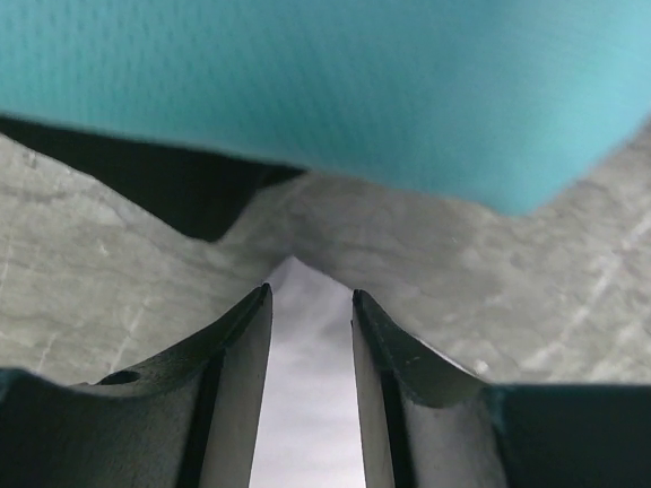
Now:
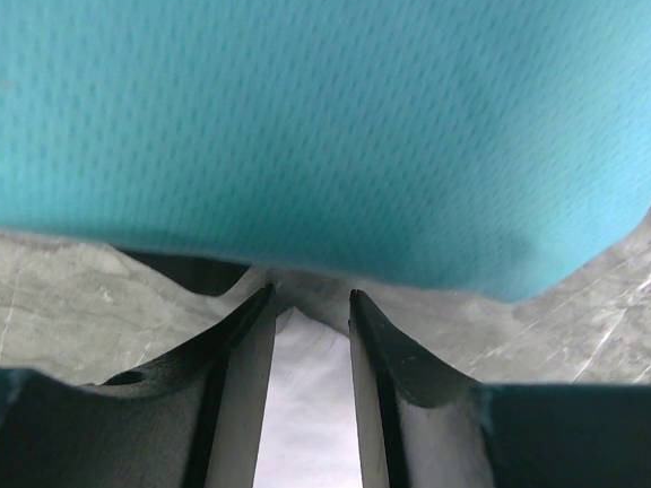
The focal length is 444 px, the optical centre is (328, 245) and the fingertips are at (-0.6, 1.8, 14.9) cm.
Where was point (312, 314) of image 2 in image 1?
[312, 263]
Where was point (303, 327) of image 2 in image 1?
[303, 278]
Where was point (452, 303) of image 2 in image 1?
[450, 249]
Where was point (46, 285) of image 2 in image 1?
[41, 239]
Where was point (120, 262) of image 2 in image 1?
[116, 213]
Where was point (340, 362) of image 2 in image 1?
[342, 309]
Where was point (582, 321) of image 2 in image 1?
[579, 267]
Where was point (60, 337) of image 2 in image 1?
[58, 293]
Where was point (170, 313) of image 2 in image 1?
[168, 266]
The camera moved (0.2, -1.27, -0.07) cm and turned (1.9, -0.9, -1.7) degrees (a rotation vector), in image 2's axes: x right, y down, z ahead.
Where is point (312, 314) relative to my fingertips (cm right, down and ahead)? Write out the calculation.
In image 1: (312, 263)
Lens distortion: small
With the camera's turn undone = (312, 263) rotated by (-1.9, 0.9, 1.7) degrees = (318, 277)
Shift in y = 277 - 314 = -37 px
Pixels from centre = 277 - 245 = 32 px
Depth = (focal length · move down - pixels from centre · move ahead) / shift = (444 · (-1.27) - 32 · (-0.07)) / (-37) = (-563.88 - (-2.24)) / (-37) = -561.64 / (-37) = 15.2 cm
Right of the camera = (x - centre x) · depth / focal length = (312 - 328) · 15.2 / 444 = -0.5 cm
Down from the camera = (y - centre y) · depth / focal length = (314 - 245) · 15.2 / 444 = 2.4 cm
Offset = (right, down, depth) - fingertips = (-0.5, 2.4, 15.2) - (-0.6, 1.8, 14.9) = (0.1, 0.6, 0.3) cm
Between the fingers? yes
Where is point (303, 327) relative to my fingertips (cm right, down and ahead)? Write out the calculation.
In image 1: (303, 278)
Lens distortion: small
With the camera's turn undone = (303, 278) rotated by (-1.9, 0.9, 1.7) degrees = (309, 292)
Shift in y = 292 - 327 = -35 px
Pixels from centre = 292 - 245 = 47 px
Depth = (focal length · move down - pixels from centre · move ahead) / shift = (444 · (-1.27) - 47 · (-0.07)) / (-35) = (-563.88 - (-3.29)) / (-35) = -560.59 / (-35) = 16.0 cm
Right of the camera = (x - centre x) · depth / focal length = (303 - 328) · 16.0 / 444 = -0.9 cm
Down from the camera = (y - centre y) · depth / focal length = (327 - 245) · 16.0 / 444 = 3.0 cm
Offset = (right, down, depth) - fingertips = (-0.9, 3.0, 16.0) - (-0.6, 1.8, 14.9) = (-0.3, 1.2, 1.1) cm
Between the fingers? maybe
